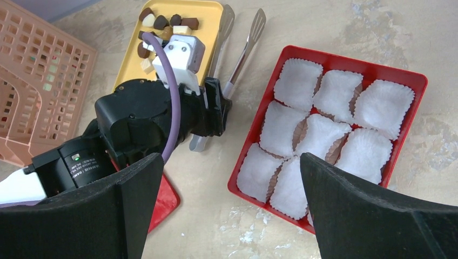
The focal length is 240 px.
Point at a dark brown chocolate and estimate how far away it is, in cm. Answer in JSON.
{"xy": [188, 21], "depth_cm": 49.1}
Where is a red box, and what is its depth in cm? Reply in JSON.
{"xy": [374, 71], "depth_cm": 34.0}
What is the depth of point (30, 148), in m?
0.485
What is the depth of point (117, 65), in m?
0.564
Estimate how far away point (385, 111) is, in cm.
34.2
